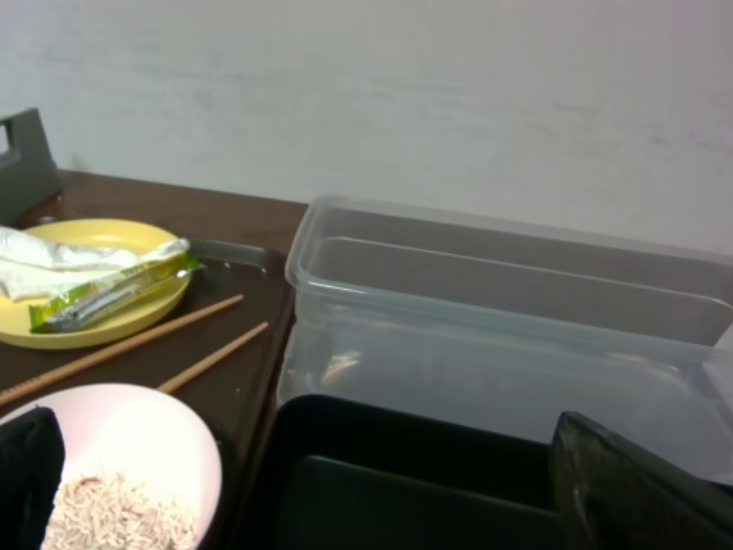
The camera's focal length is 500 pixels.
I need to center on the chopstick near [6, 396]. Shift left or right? left
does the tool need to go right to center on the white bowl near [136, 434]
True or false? false
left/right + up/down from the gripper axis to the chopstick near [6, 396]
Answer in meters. left 0.18 m, down 0.12 m
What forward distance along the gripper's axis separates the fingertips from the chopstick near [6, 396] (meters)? 0.17 m
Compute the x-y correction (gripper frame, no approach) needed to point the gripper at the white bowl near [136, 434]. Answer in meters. left 0.09 m, down 0.11 m
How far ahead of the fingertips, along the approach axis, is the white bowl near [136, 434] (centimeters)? 13 cm
